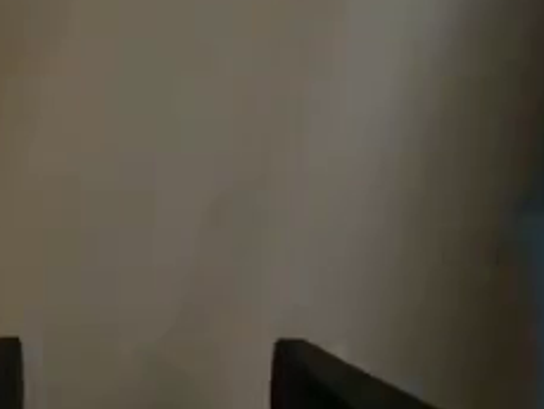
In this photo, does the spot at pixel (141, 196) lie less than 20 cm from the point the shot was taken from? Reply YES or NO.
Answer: YES
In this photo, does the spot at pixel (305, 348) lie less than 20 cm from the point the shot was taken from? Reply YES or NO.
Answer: YES
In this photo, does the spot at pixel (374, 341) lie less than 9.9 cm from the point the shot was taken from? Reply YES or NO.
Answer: NO
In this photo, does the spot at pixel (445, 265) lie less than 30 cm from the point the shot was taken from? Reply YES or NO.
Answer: YES
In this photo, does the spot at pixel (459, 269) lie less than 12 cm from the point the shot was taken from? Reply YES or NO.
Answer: NO
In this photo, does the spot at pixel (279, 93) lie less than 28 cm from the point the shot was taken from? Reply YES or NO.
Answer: YES
